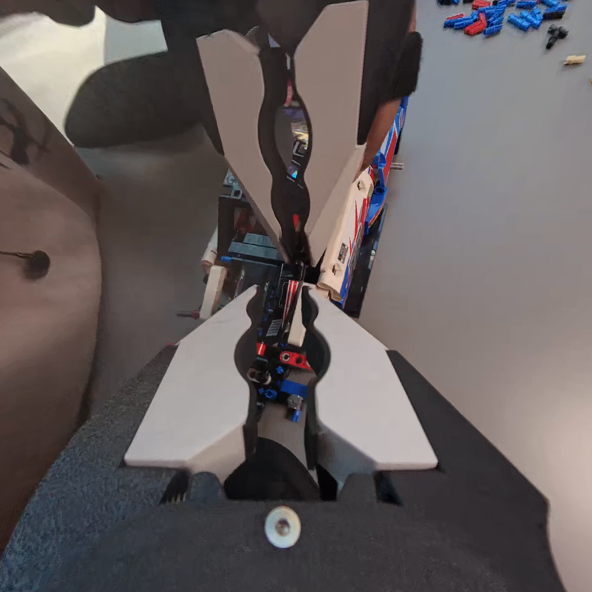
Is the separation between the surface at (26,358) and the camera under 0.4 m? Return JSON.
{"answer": true}
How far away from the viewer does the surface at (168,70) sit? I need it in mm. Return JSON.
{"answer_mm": 353}
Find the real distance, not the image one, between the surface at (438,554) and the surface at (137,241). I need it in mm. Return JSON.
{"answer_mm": 308}
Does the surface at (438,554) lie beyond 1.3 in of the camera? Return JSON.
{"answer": true}
